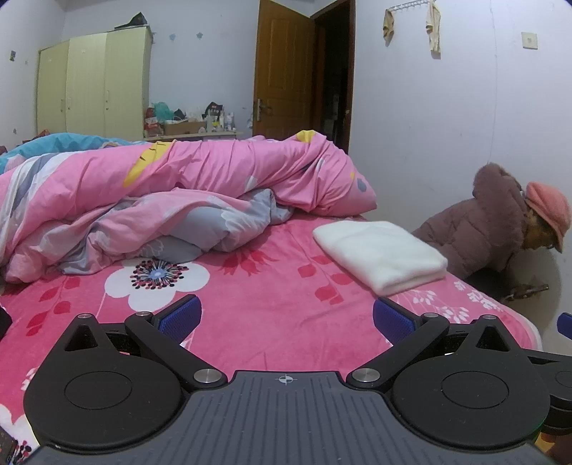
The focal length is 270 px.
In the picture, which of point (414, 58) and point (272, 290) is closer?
point (272, 290)

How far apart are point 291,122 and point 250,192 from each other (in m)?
1.796

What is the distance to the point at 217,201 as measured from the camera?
1.907 feet

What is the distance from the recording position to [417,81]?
1213 millimetres

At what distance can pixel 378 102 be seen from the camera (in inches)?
61.14

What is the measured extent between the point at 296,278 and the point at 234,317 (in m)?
0.167

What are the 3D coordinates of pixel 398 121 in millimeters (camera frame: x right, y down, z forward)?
(681, -703, 1437)

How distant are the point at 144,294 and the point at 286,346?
0.976 ft

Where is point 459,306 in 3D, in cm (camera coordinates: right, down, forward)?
(36.1, 14.5, 46.2)

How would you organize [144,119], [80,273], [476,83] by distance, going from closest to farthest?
[80,273]
[476,83]
[144,119]

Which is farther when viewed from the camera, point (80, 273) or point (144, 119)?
point (144, 119)

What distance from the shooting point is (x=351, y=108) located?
1.822 meters

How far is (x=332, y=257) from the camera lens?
0.637 meters

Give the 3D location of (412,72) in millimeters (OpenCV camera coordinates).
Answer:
(732, -959, 1223)

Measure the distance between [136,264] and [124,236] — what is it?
76 millimetres

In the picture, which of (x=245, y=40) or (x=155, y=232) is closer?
(x=155, y=232)

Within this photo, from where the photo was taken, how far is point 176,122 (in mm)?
1698

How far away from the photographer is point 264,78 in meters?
1.981

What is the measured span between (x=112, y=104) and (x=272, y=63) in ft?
4.519

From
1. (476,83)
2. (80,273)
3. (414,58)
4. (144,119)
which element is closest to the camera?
(80,273)

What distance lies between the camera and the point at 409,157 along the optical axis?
1.416 meters

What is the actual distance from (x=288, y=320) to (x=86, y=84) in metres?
2.259

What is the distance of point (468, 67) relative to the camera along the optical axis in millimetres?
886
